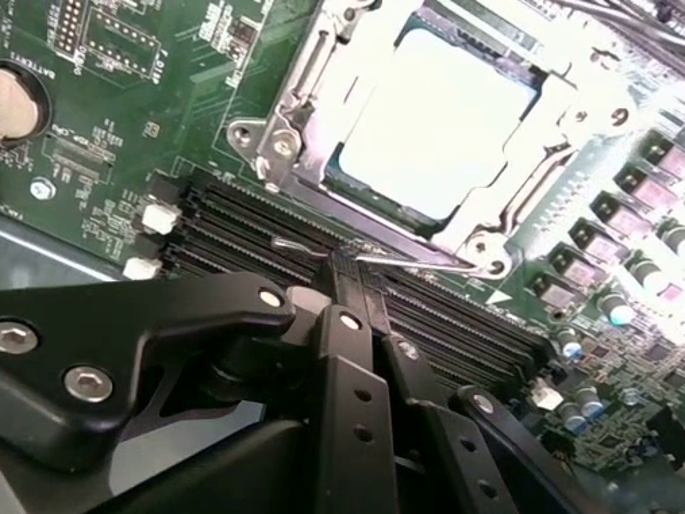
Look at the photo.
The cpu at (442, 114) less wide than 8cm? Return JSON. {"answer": true}
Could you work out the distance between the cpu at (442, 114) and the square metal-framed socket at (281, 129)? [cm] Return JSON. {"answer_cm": 4.5}
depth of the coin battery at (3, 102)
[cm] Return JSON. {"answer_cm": 15.4}
